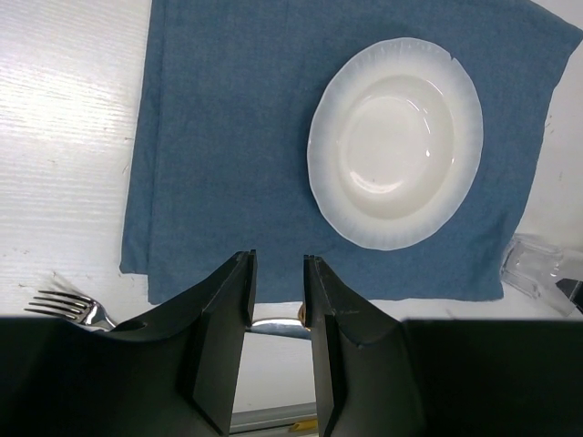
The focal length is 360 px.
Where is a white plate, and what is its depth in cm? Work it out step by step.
Position in the image: (397, 131)
Endpoints: (379, 248), (411, 38)
Size in the image = sqrt((411 - 379)**2 + (248 - 38)**2) = 212 px
True size ~ 20.6 cm
Distance from the camera = focal length * true size / size in the image = 360 * 20.6 / 212 = 35.0 cm
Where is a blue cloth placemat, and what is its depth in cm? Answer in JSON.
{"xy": [248, 67], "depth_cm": 31.8}
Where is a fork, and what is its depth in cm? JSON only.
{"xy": [76, 307], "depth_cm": 32.1}
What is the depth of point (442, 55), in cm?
34.4
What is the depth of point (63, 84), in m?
0.275
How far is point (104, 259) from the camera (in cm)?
32.0
